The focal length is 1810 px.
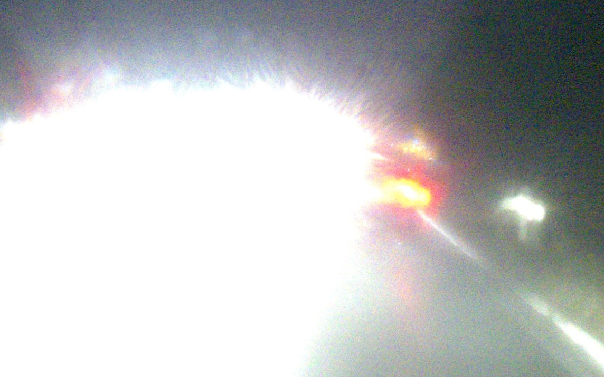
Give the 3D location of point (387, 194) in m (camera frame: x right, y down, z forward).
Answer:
(1.36, 0.10, 28.55)

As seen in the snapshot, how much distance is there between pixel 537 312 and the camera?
56.7 feet

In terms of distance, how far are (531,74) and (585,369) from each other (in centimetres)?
5589

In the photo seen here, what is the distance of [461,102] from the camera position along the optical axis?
68375 mm

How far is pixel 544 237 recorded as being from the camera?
2691 cm

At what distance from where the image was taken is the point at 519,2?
190ft

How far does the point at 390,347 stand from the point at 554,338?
160cm

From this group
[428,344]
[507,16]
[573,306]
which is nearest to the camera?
[428,344]

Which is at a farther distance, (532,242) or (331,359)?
(532,242)

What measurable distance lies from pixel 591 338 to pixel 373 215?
13.9m

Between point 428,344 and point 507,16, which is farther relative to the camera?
point 507,16

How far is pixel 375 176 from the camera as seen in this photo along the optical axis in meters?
28.6

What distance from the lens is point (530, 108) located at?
67.8m

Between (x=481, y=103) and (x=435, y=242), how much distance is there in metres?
40.0

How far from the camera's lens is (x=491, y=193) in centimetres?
2703

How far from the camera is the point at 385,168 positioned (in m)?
28.6

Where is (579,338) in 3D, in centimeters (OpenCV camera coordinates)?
(227, 123, 1477)

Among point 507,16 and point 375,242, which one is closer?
point 375,242

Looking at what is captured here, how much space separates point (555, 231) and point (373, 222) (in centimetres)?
318

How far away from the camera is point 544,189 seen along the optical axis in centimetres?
2697

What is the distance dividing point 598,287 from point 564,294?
5.33 ft

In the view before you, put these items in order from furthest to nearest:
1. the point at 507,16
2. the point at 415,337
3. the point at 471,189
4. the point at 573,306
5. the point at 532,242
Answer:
1. the point at 507,16
2. the point at 471,189
3. the point at 532,242
4. the point at 573,306
5. the point at 415,337

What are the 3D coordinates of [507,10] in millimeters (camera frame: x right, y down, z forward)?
(6569, -5684, 57791)
